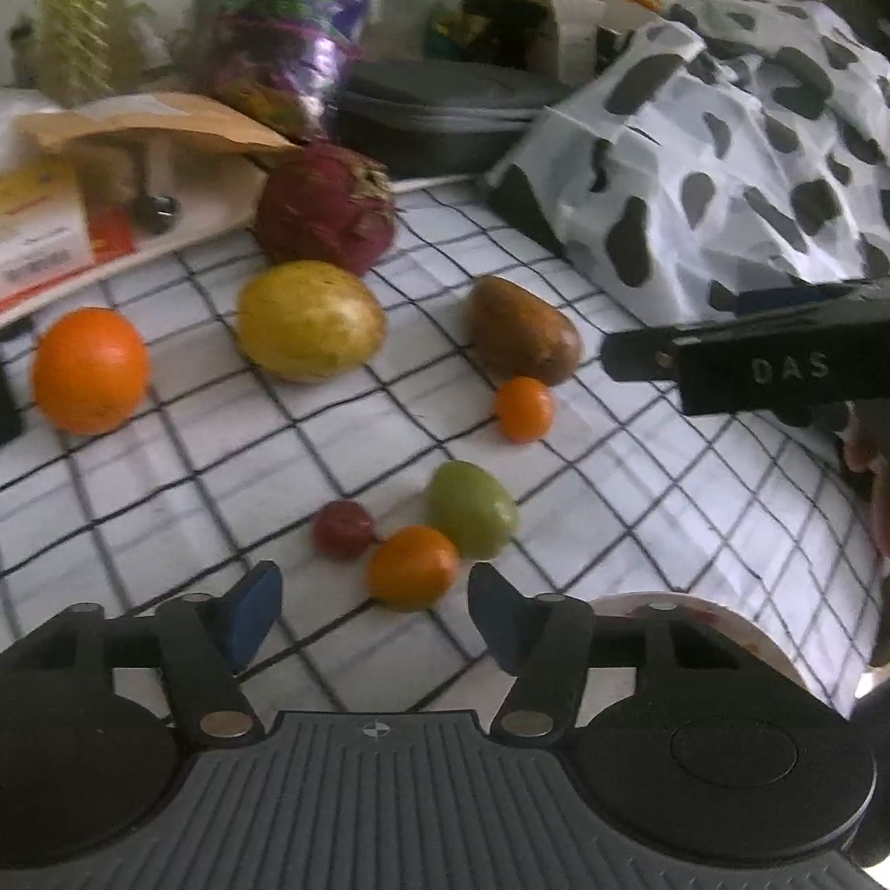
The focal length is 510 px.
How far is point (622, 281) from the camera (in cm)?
28.0
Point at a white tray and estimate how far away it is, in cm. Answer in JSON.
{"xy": [215, 226], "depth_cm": 26.7}
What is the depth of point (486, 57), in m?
0.403
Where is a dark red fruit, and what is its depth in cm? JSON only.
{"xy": [326, 206], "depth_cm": 21.3}
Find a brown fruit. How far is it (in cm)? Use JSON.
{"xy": [524, 329], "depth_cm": 21.4}
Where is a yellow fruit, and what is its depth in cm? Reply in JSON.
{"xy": [311, 319], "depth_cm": 18.7}
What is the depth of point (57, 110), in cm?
24.4
